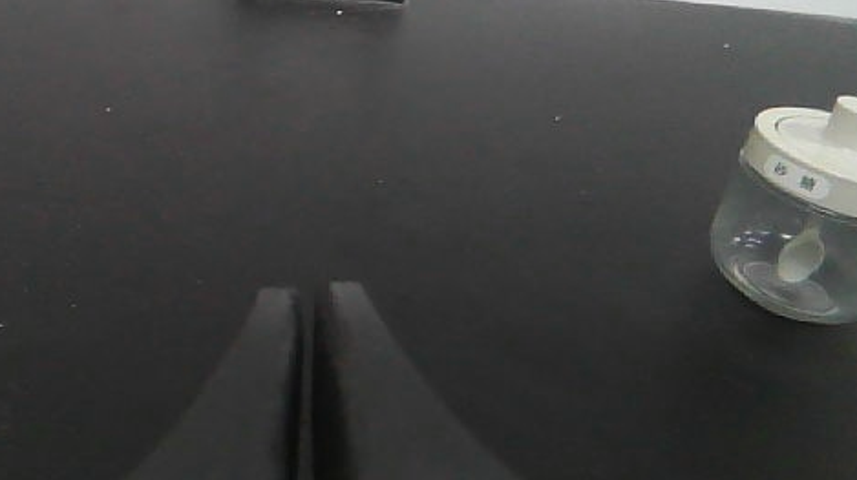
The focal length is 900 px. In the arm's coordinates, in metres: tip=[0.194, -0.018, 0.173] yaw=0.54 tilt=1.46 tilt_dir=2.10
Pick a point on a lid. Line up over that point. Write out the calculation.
Lid: at (834, 159)
Spot straight below the gripper: below the image
Gap right in the image ≈ 0.247 m
Gap up in the image ≈ 0.248 m
Image right, in the arm's axes = (cos(yaw), sin(yaw)) = (cos(0.54), sin(0.54)) = (0.858, 0.514)
Image up, in the arm's axes = (-sin(yaw), cos(yaw)) = (-0.514, 0.858)
Move = gap right * image right + gap up * image up = 0.247 * (0.858, 0.514) + 0.248 * (-0.514, 0.858) = (0.084, 0.340) m
Goal = tip + move = (0.194, -0.018) + (0.084, 0.340) = (0.278, 0.322) m
Distance to move = sqrt(0.084^2 + 0.340^2) = 0.350 m
Lined up to begin with (within 0.02 m)? 0.350 >= 0.02, so no
